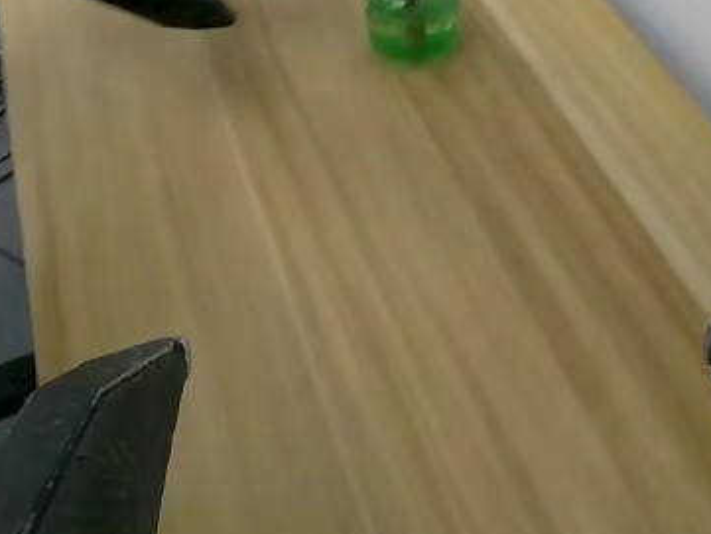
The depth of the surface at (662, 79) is 37 centimetres.
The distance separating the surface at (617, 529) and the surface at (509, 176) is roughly 17 centimetres.
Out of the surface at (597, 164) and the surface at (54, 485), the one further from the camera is the surface at (597, 164).
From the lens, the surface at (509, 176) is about 36 centimetres away.
